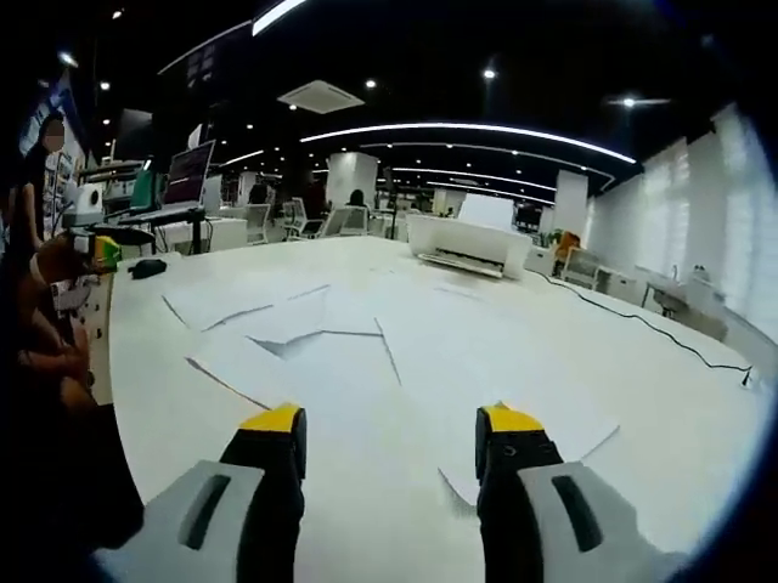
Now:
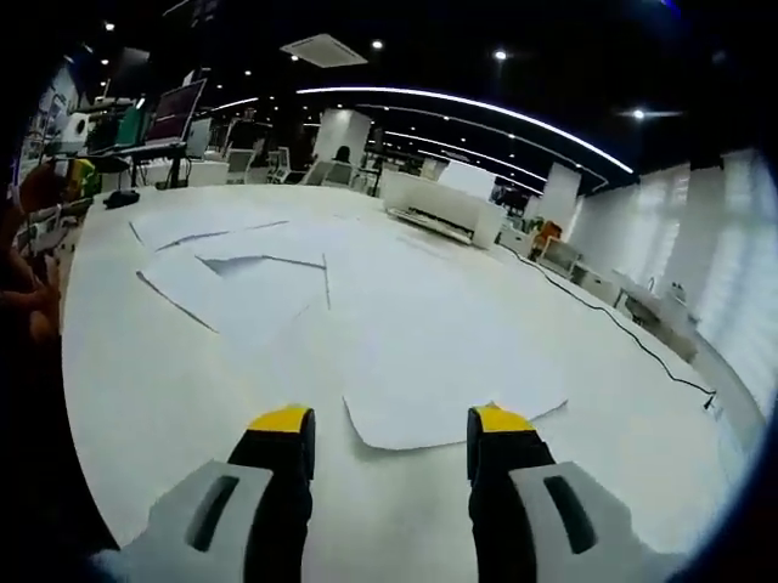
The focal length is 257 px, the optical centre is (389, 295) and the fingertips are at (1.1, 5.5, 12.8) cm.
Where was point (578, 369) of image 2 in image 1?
[623, 391]
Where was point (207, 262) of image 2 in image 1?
[261, 343]
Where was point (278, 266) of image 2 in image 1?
[337, 340]
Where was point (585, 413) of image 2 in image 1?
[635, 434]
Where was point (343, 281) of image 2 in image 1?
[400, 345]
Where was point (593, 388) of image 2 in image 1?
[638, 405]
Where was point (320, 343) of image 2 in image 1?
[401, 418]
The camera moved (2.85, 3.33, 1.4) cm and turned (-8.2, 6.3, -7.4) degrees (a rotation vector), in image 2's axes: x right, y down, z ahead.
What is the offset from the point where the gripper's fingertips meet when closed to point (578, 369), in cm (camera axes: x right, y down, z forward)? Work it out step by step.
Same point in image 1: (623, 391)
Lens distortion: too large to triangulate
Estimated depth ≈ 24.3 cm
Right of the camera ≈ 23.2 cm
Down from the camera ≈ 9.2 cm
From the fingertips = (right, down, depth) − fingertips = (23.2, 9.2, 24.3) − (1.1, 5.5, 12.8) = (22.1, 3.7, 11.5) cm
Between the fingers? no
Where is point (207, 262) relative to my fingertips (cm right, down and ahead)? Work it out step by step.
Same point in image 1: (261, 343)
Lens distortion: too large to triangulate
Estimated depth ≈ 22.9 cm
Right of the camera ≈ -20.0 cm
Down from the camera ≈ -3.6 cm
From the fingertips = (right, down, depth) − fingertips = (-20.0, -3.6, 22.9) − (1.1, 5.5, 12.8) = (-21.1, -9.1, 10.1) cm
Between the fingers? no
